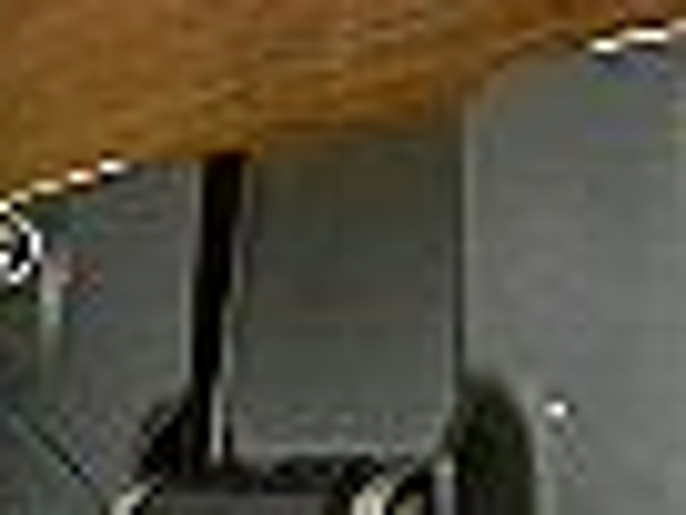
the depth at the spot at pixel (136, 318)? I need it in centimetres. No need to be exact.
64 cm.
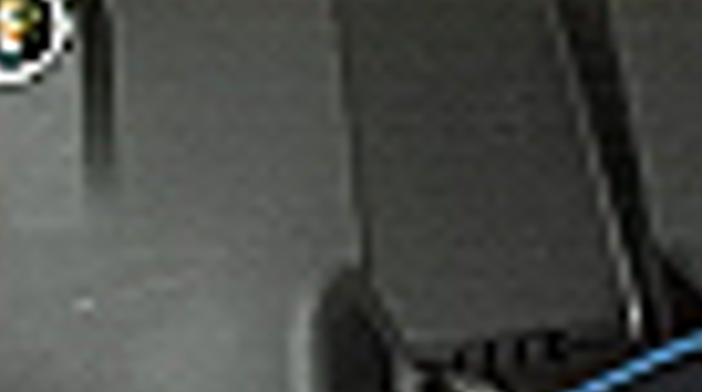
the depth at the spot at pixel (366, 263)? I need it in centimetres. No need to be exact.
50 cm.
